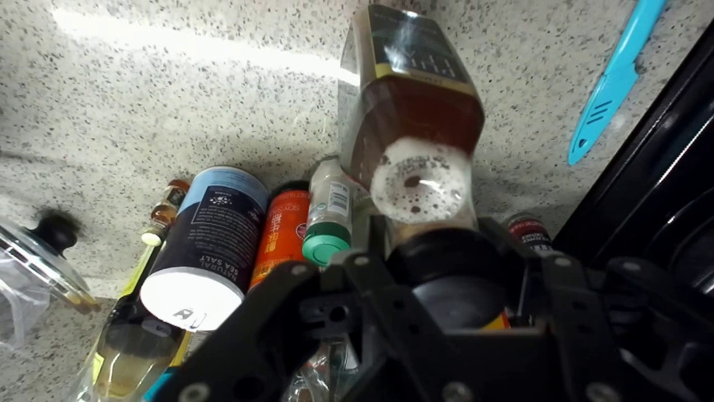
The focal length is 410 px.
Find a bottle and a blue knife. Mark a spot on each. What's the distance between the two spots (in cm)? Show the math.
Bottle: at (328, 235), depth ~ 33.2 cm
Blue knife: at (618, 79), depth ~ 34.9 cm
Difference across the image ~ 27.9 cm
Depth difference = 34.9 - 33.2 = 1.7 cm
Straight-line distance = sqrt(difference across the image**2 + depth difference**2) = sqrt(27.9**2 + 1.7**2) = 28.0 cm
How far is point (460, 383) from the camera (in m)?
0.072
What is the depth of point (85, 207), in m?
0.470
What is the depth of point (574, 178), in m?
0.429
